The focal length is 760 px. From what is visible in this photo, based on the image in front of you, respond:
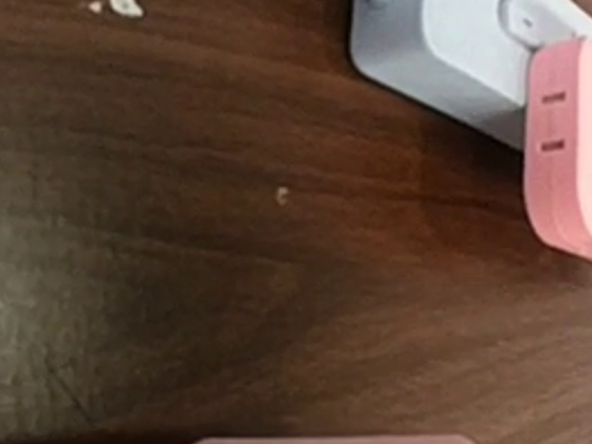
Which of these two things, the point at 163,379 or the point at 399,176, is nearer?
the point at 163,379

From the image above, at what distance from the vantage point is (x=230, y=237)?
160mm

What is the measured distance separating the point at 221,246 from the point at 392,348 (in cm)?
5.8

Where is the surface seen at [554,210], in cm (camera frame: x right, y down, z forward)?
(6.5, -0.3, 18.2)

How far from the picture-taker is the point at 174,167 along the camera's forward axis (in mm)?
152

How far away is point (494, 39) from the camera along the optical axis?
18.3 centimetres

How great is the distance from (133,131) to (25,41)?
28 mm

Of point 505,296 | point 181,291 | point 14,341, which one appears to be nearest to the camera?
point 14,341

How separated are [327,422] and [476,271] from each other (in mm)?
70

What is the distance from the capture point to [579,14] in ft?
0.71

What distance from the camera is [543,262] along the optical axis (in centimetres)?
24.2

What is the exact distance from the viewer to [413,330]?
0.644 ft

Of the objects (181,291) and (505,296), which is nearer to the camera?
(181,291)

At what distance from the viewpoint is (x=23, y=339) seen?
128mm

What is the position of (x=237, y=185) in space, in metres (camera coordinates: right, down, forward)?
(-0.013, -0.008, 0.162)

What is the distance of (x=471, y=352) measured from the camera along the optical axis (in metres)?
0.21

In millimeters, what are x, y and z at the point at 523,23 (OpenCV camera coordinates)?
(59, -53, 189)

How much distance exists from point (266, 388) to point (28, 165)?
7.0 centimetres

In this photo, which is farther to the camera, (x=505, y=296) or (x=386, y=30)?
(x=505, y=296)

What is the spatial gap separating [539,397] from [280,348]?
0.11m

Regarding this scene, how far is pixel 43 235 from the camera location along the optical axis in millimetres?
133

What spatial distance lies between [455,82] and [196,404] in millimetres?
98

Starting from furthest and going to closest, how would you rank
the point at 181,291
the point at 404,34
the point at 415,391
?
the point at 415,391, the point at 404,34, the point at 181,291
